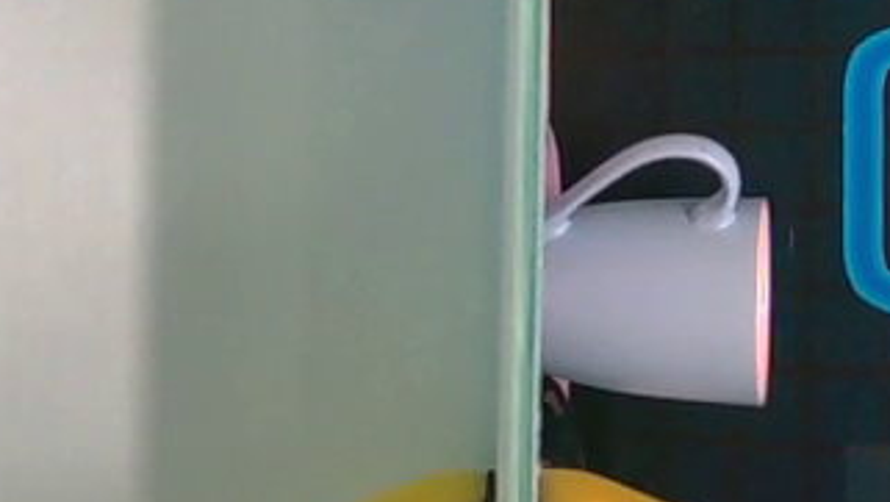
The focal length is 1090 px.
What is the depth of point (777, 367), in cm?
51.5
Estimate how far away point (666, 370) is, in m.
0.42
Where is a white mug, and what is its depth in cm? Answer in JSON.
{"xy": [658, 287], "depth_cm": 41.3}
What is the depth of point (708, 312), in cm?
40.5
